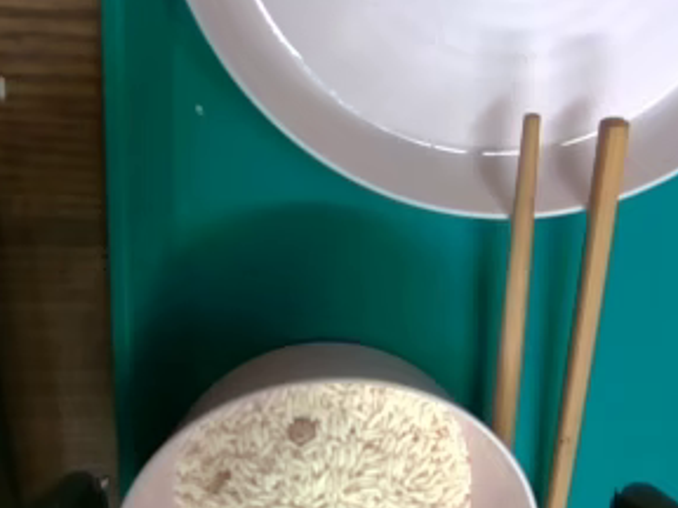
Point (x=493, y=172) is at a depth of 217 millimeters.
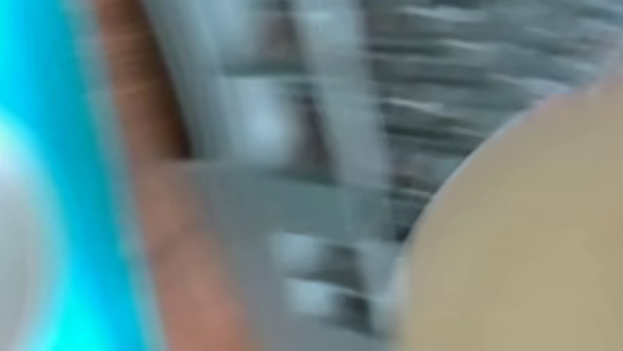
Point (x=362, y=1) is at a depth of 411 millimeters.
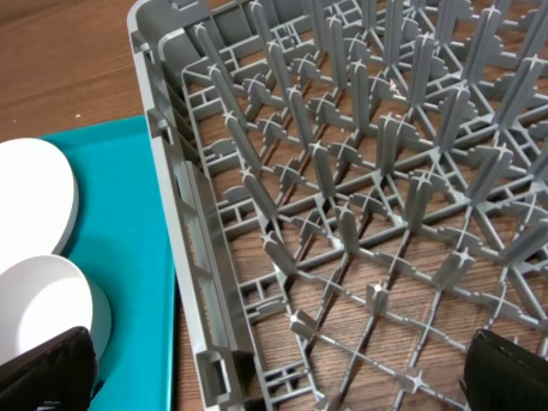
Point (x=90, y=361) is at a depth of 95 millimeters.
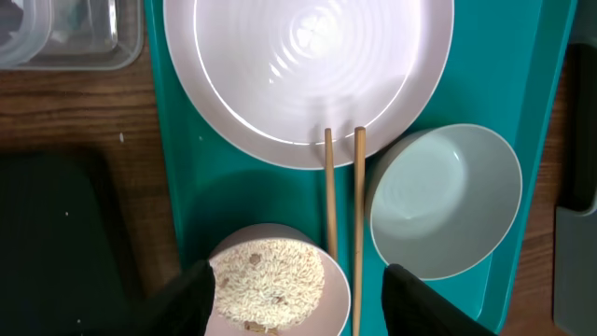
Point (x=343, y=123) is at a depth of 227 millimeters.
